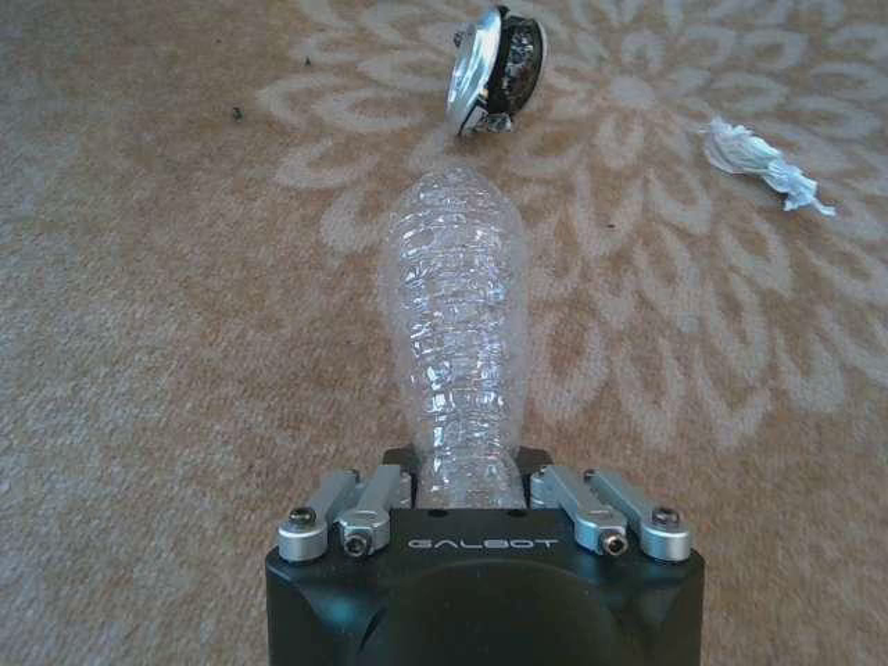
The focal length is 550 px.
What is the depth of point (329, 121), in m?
0.314
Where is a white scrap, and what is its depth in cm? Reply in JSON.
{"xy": [756, 158], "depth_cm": 31.6}
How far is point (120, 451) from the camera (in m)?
0.227
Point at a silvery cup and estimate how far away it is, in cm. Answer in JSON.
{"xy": [493, 63], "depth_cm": 26.8}
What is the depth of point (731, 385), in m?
0.267
